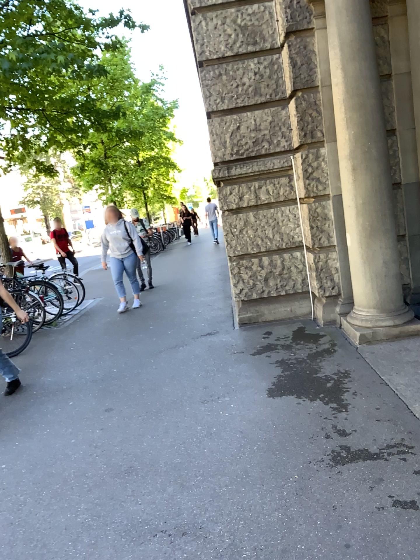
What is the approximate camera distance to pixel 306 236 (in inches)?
188

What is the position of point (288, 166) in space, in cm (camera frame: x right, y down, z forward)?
(82, -119, 495)

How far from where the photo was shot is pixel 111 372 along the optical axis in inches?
171

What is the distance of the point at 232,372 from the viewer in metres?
3.91

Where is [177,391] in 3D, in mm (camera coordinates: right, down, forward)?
(-264, 889, 3676)

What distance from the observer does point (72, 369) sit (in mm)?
4562

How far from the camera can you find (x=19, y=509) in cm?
246

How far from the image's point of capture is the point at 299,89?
177 inches

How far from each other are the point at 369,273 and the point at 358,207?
579 mm

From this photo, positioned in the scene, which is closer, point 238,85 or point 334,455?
point 334,455

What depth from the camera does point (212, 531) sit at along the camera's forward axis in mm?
2070

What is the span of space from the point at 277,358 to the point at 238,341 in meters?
0.70

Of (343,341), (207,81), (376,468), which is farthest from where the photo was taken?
(207,81)

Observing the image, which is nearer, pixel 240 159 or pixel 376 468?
pixel 376 468

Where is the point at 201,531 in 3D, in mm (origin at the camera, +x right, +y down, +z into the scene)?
(-43, 1126, 2082)

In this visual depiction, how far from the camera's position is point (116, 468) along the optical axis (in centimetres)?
270

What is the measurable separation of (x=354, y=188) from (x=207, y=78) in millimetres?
1956

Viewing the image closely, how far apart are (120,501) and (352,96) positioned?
3391 millimetres

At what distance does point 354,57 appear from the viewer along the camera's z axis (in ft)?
12.4

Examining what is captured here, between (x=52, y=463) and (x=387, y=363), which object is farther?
(x=387, y=363)

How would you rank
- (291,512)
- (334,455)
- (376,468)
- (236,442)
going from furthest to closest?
(236,442)
(334,455)
(376,468)
(291,512)

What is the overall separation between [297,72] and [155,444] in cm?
356

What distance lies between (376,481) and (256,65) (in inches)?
157
